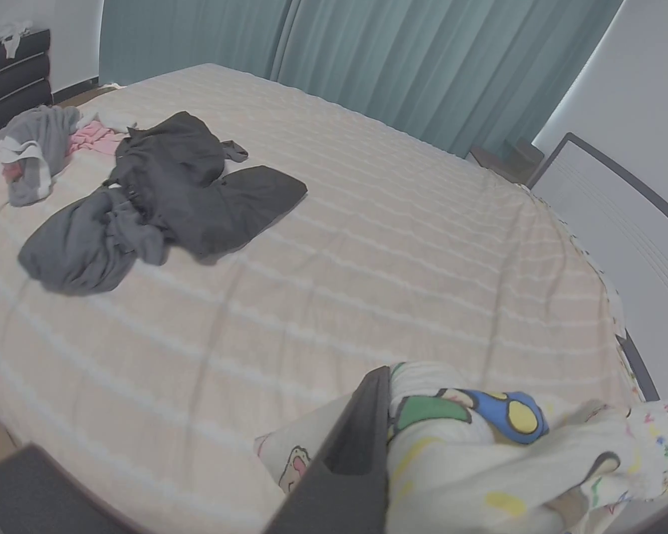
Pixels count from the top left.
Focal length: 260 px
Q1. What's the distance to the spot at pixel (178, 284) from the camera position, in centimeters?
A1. 35.1 centimeters

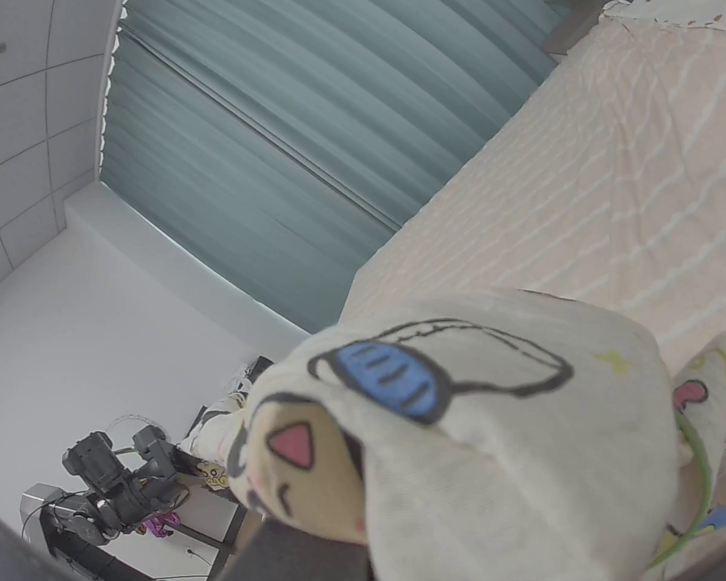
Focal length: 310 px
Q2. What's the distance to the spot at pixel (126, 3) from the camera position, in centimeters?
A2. 127.2 centimeters

